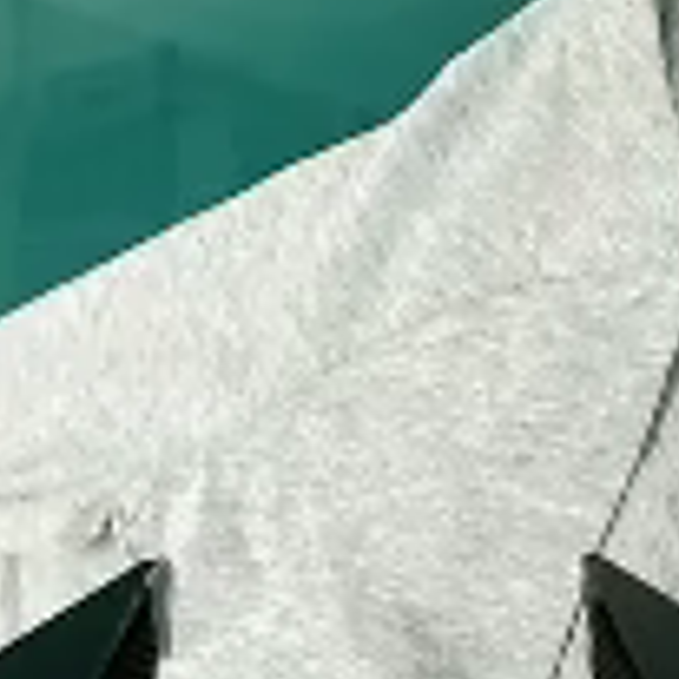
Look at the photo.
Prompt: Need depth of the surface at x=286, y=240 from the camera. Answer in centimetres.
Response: Close to 45.0 centimetres.

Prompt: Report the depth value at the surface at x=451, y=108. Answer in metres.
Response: Depth: 0.411 metres.

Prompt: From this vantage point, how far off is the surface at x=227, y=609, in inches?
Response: Somewhere near 17.5 inches.

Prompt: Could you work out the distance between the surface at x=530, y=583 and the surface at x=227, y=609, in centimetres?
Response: approx 10.0 centimetres

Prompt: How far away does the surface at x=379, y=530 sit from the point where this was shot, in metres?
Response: 0.418 metres, roughly.

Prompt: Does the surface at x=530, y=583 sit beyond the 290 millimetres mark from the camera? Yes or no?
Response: Yes

